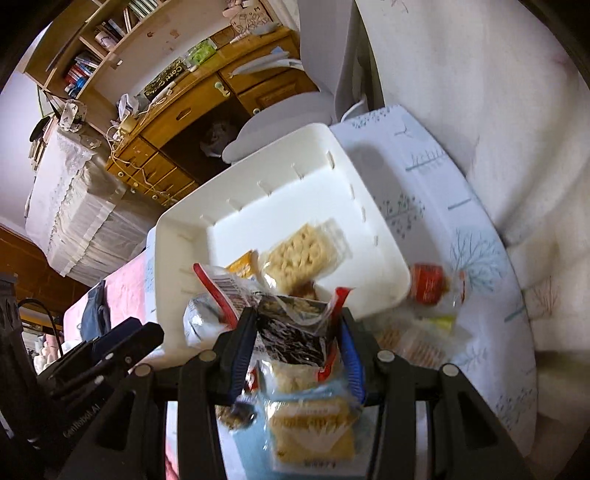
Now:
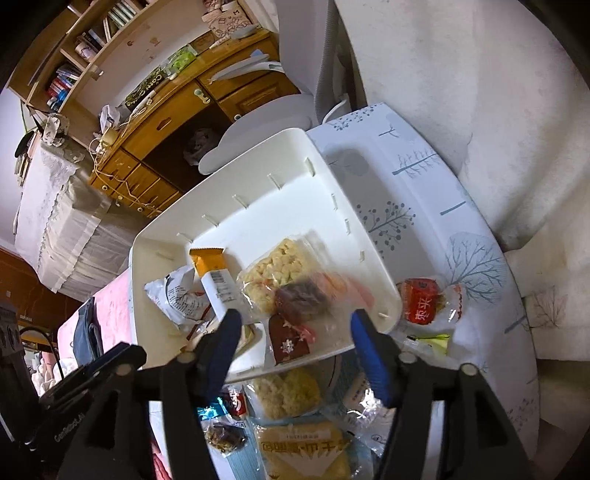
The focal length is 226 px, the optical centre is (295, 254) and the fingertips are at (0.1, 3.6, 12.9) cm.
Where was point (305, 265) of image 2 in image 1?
[323, 249]
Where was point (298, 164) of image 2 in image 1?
[320, 156]
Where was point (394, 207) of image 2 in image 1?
[405, 200]
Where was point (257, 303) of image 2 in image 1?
[277, 282]
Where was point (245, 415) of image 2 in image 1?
[256, 391]
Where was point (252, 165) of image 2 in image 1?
[277, 155]
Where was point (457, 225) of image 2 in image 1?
[463, 219]
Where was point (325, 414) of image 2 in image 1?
[335, 389]
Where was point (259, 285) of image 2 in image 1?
[279, 265]
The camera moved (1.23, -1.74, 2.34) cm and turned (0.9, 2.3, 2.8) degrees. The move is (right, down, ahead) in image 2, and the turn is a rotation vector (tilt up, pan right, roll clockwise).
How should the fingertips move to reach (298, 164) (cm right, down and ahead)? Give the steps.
Match in image 1: (320, 156)
Lens distortion: small
Corrected for the turn = (320, 156) rotated by (-0.9, -2.3, -2.8) degrees = (306, 160)
Shift in x = 306 - 298 = 8 px, too small to triangulate
Depth: about 29.8 cm
Right of the camera: about 0.4 cm
Down from the camera: about -12.6 cm
Offset = (right, down, depth) - fingertips = (0.4, -12.6, 29.8) - (0.1, 3.6, 12.9) = (0.3, -16.2, 16.9) cm
Between the fingers? no
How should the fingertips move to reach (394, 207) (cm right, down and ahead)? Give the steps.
Match in image 1: (405, 200)
Lens distortion: too large to triangulate
Depth: about 26.2 cm
Right of the camera: about 12.4 cm
Down from the camera: about -5.9 cm
Offset = (right, down, depth) - fingertips = (12.4, -5.9, 26.2) - (0.1, 3.6, 12.9) = (12.3, -9.5, 13.3) cm
Between the fingers? no
